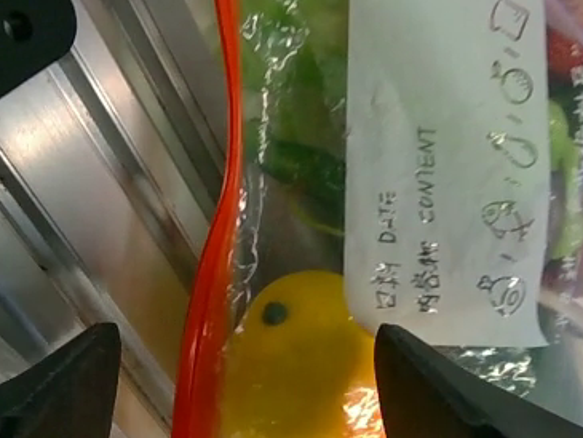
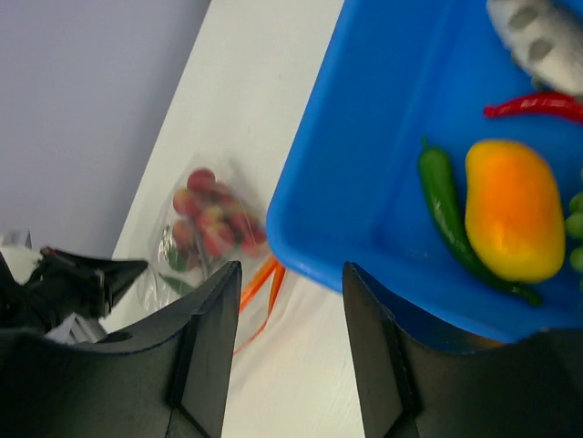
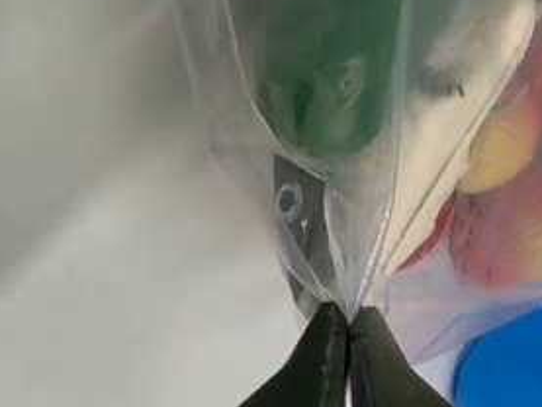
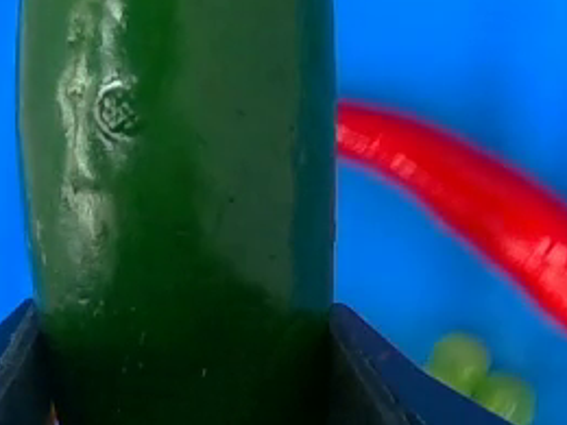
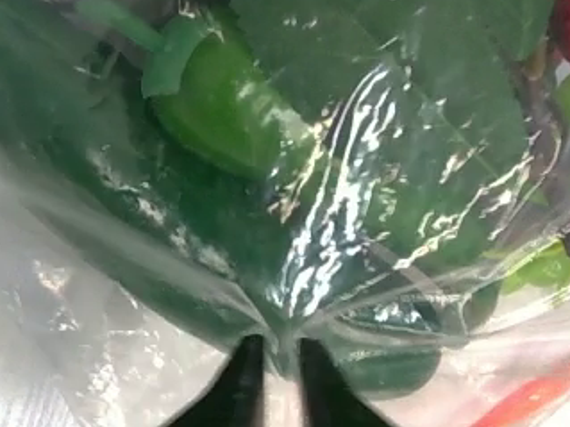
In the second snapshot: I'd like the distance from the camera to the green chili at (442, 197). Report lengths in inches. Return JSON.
{"answer_in": 13}
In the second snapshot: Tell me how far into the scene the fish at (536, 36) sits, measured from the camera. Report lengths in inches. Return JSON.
{"answer_in": 11}
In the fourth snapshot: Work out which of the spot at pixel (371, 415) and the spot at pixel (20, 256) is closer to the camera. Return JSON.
{"answer": "spot at pixel (371, 415)"}
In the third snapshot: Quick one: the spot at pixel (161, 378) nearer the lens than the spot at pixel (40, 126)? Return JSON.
{"answer": false}
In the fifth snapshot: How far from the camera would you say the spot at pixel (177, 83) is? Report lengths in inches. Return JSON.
{"answer_in": 5}
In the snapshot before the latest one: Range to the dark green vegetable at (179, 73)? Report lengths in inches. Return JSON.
{"answer_in": 4}
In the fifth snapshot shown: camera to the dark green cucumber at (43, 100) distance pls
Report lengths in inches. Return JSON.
{"answer_in": 6}
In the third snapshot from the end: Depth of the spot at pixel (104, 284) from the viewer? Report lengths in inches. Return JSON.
{"answer_in": 8}
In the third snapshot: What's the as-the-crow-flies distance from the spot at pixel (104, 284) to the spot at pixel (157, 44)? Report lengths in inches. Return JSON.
{"answer_in": 3}
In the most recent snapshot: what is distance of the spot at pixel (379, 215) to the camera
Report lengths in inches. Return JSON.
{"answer_in": 6}
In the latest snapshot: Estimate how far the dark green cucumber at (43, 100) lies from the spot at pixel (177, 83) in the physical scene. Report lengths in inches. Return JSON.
{"answer_in": 1}
